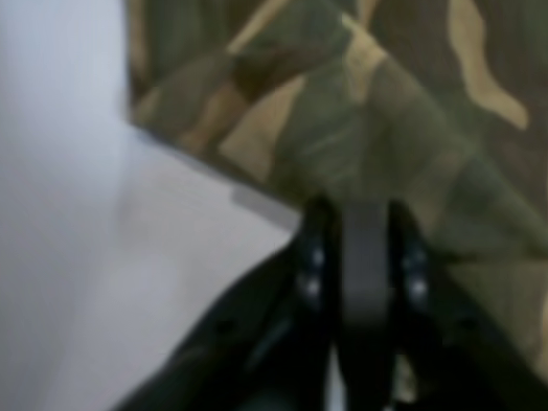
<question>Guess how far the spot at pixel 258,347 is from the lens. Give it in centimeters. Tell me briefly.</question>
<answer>Approximately 8.0 cm.</answer>
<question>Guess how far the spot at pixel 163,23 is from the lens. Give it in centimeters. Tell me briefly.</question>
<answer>Approximately 15.3 cm.</answer>
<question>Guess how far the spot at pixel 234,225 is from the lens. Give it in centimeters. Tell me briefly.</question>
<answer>Approximately 14.0 cm.</answer>
